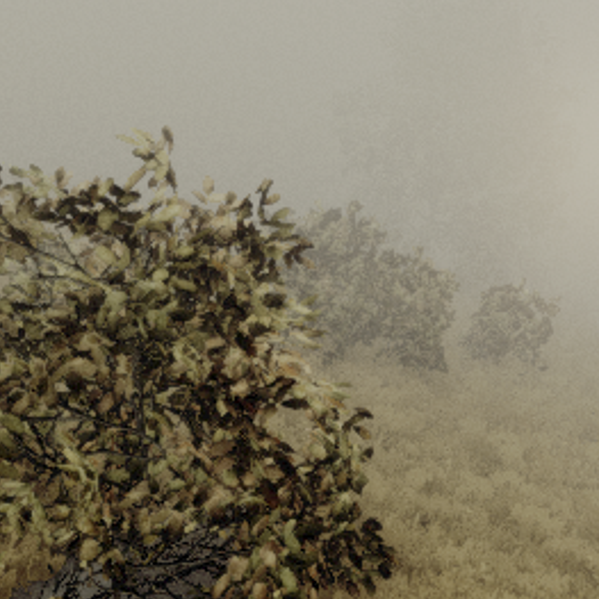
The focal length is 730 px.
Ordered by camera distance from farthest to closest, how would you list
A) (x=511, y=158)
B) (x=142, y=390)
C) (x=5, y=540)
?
(x=511, y=158) > (x=5, y=540) > (x=142, y=390)

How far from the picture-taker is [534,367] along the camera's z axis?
773 inches

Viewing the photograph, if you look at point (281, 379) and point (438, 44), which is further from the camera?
point (438, 44)

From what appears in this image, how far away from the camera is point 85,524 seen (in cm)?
412

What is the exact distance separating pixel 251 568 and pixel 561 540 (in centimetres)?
528

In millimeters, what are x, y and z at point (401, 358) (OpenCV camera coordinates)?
(2335, 1236, 16361)

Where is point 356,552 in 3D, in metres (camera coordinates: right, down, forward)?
(0.46, 1.92, 5.79)

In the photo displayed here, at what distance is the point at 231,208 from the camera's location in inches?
211

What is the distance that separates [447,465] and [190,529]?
6.64 meters

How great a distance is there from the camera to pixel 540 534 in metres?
8.85

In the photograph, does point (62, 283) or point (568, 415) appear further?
point (568, 415)

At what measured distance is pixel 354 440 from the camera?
10.8m

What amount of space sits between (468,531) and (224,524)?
15.4 ft

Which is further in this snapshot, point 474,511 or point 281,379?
point 474,511

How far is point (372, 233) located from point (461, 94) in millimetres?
32656

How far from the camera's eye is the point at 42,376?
417 centimetres

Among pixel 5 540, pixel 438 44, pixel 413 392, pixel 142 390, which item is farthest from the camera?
pixel 438 44

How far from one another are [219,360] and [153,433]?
65 cm

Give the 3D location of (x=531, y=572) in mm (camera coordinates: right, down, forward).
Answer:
(2561, 2936, 8135)
